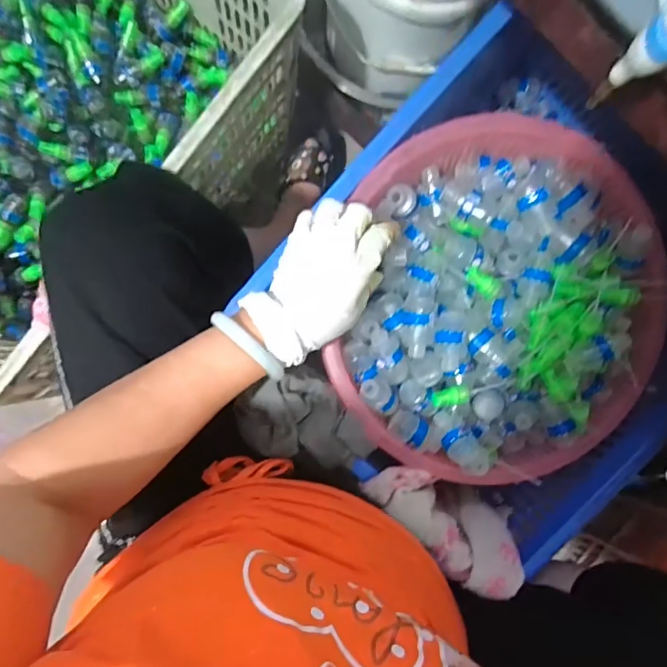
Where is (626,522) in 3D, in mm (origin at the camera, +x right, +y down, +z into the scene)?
(522, 337, 776)

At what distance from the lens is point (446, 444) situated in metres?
0.439

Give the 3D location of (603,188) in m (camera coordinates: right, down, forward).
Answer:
(0.281, -0.148, 0.489)

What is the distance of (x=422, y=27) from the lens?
2.341 feet

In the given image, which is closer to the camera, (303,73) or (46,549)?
(46,549)

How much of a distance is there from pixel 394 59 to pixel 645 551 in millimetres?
888

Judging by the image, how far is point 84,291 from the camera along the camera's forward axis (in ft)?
1.304

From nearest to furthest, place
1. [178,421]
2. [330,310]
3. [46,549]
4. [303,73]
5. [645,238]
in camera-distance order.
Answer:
[46,549] → [178,421] → [330,310] → [645,238] → [303,73]

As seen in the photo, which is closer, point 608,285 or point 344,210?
point 344,210

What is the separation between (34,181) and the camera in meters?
0.759

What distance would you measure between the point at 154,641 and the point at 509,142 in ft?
1.640

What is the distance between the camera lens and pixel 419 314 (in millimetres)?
436

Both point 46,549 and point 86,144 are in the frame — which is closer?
point 46,549

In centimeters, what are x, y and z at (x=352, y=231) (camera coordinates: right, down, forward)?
(1.7, -8.1, 39.6)

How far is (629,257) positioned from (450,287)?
18.6 centimetres

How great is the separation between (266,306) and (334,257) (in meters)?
0.070

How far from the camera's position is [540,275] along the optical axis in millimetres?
472

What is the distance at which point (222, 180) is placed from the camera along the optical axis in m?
0.733

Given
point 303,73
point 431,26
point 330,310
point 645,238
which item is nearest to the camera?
point 330,310

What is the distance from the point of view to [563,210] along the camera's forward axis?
1.509 feet

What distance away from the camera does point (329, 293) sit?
389 mm

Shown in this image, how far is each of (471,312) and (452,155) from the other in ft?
0.548

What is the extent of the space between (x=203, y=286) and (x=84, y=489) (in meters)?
0.209
